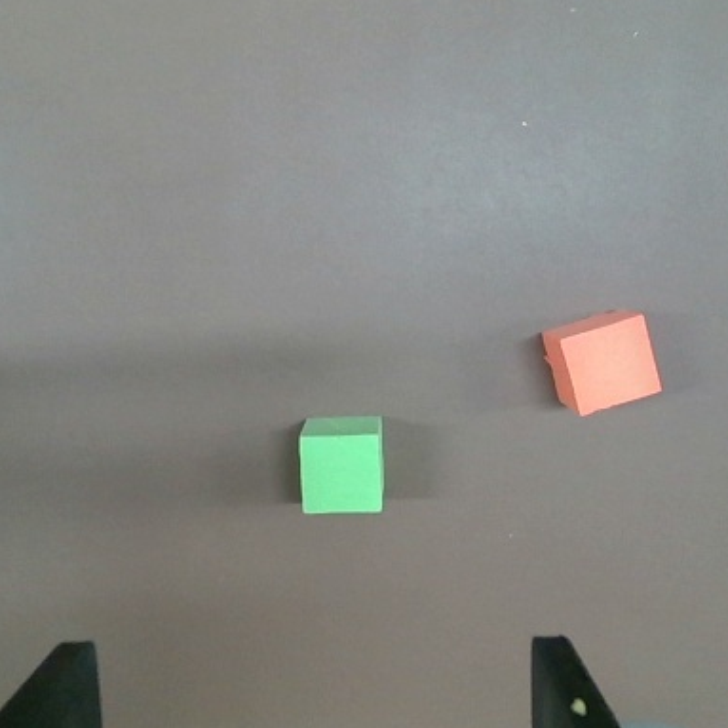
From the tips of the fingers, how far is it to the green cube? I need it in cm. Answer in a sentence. The gap between the jaw tips and the green cube is about 37.7 cm.
